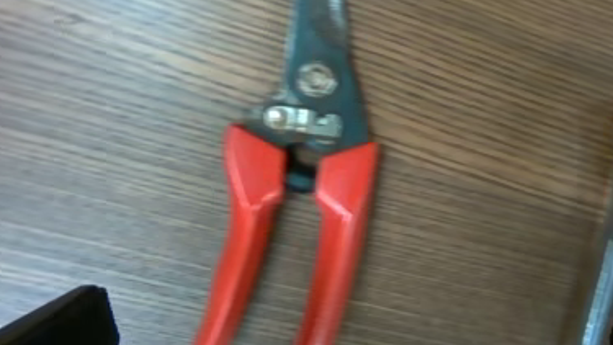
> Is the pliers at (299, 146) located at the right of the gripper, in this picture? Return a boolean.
False
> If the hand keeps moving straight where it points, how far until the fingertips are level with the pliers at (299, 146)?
88mm
